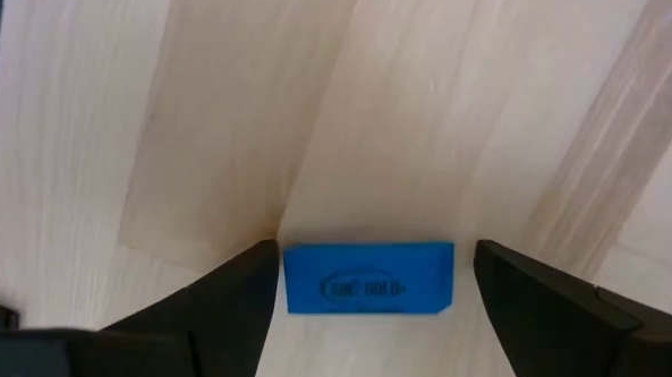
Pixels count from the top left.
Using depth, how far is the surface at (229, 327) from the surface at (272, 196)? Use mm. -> around 55 millimetres
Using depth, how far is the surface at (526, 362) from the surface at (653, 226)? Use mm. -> around 73 millimetres
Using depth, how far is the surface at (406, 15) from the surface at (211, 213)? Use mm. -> around 87 millimetres
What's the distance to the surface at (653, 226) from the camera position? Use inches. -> around 4.5 inches
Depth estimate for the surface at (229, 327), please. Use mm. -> around 71 millimetres
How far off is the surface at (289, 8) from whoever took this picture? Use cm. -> around 10.5 centimetres
